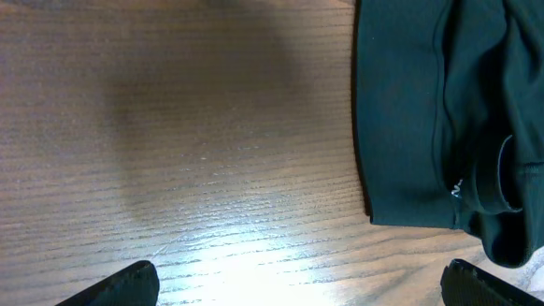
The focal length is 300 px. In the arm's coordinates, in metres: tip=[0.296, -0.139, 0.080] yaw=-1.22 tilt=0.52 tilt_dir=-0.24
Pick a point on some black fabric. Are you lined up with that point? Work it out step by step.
Black fabric: at (477, 70)
Spot straight below the gripper: (253, 220)
Offset right in the image ≈ 0.151 m
Offset up in the image ≈ 0.100 m
Image right, in the arm's axes = (cos(yaw), sin(yaw)) = (cos(-1.22), sin(-1.22)) = (0.344, -0.939)
Image up, in the arm's axes = (-sin(yaw), cos(yaw)) = (0.939, 0.344)
Move = offset right × image right + offset up × image up = 0.151 × (0.344, -0.939) + 0.100 × (0.939, 0.344) = (0.146, -0.107) m
Target = tip + move = (0.296, -0.139) + (0.146, -0.107) = (0.442, -0.246) m
Length of the move = √(0.146² + (-0.107)²) = 0.181 m
Lined up (within 0.02 m)? 0.181 ≥ 0.02, so no
